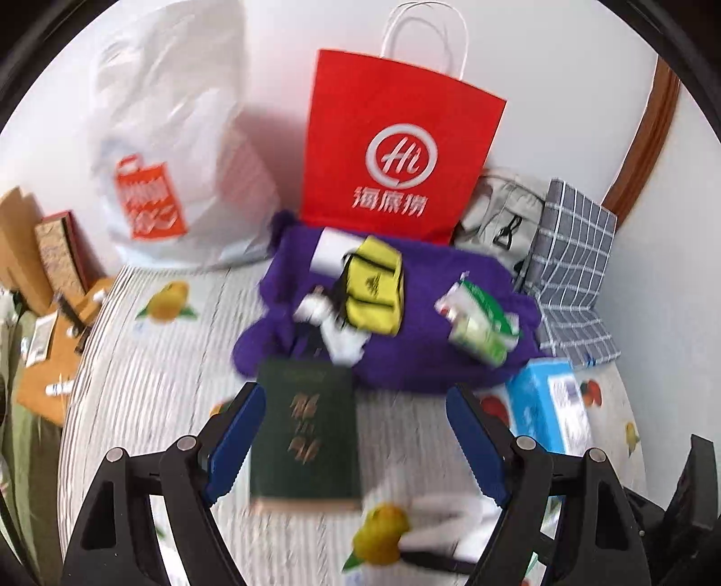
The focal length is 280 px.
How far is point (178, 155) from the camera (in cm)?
17.8
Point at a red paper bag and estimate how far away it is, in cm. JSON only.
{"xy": [397, 149], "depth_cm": 28.1}
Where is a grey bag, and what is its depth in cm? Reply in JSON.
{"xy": [500, 212], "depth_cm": 37.7}
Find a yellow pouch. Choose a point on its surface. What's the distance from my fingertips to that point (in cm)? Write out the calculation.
Where the fingertips would meet: pixel (355, 385), depth ≈ 13.1 cm
Yellow pouch: pixel (372, 289), depth ≈ 31.3 cm
Forward = object depth - fingertip depth = 31.3 - 13.1 = 18.2 cm
Right of the fingertips ≈ 1.9 cm
Down from the fingertips ≈ -6.2 cm
Distance = √(forward² + right² + down²) = √(18.2² + 1.9² + (-6.2)²) = 19.3 cm
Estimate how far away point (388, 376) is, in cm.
25.2
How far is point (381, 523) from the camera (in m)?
0.20
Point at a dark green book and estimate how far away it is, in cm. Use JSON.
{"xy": [307, 433], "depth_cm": 18.0}
